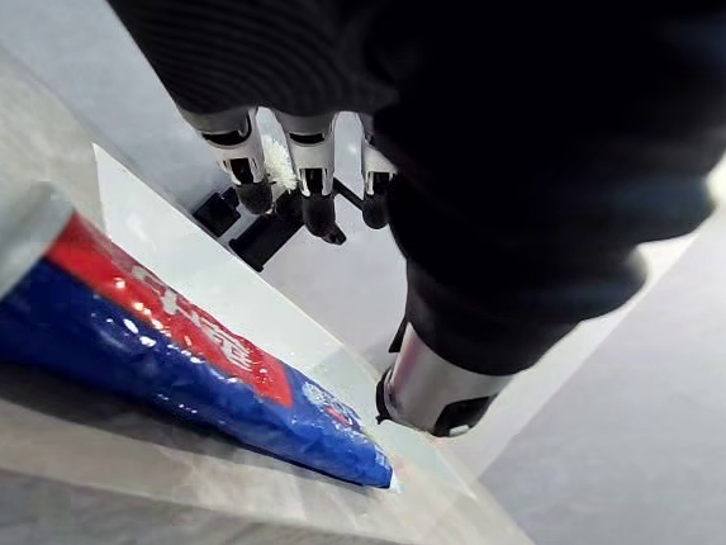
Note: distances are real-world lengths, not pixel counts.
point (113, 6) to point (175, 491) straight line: 10.1 cm
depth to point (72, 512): 7.6 cm
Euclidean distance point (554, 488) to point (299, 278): 111.1 cm
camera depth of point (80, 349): 8.3 cm
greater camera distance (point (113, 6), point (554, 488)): Point (554, 488)
